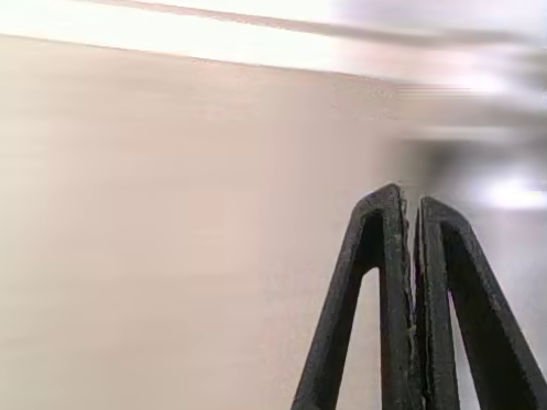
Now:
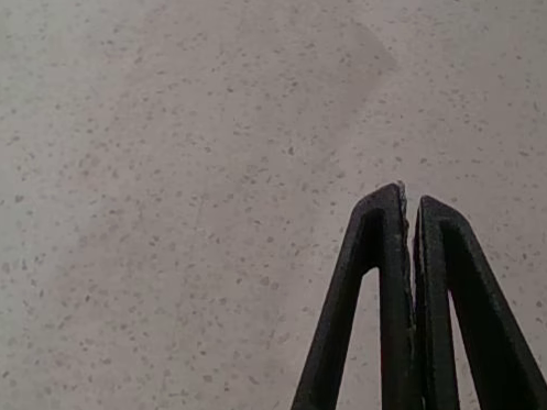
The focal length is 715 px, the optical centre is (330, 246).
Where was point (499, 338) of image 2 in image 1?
on the gripper
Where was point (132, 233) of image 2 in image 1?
out of view
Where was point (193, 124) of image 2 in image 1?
out of view
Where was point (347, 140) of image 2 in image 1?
out of view
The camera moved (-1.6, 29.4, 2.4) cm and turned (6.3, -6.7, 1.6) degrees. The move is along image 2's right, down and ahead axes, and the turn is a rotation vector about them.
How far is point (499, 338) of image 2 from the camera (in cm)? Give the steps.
In image 1: it moves with the camera, so can't triangulate
Depth ≈ 10.3 cm
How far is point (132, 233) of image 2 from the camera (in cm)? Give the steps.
In image 1: out of view, so can't triangulate
Depth ≈ 32.8 cm
